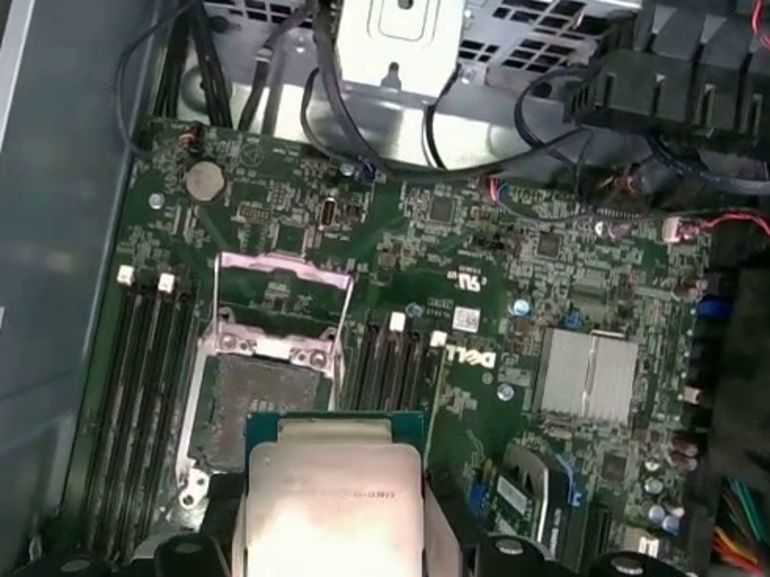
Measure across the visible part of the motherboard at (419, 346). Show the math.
True span ~ 30.4 cm
Edge pixels: (95, 339), (686, 352)
Span in the image = sqrt((686 - 95)**2 + (352 - 339)**2) = 591 px
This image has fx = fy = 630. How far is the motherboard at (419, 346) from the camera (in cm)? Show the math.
Distance = focal length * true span / span in the image = 630 * 30.4 / 591 = 32.4 cm
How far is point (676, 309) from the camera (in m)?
0.32
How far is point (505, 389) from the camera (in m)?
0.32
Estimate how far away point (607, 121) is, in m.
0.27
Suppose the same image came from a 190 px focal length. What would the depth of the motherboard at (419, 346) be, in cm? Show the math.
Distance = focal length * true span / span in the image = 190 * 30.4 / 591 = 9.8 cm
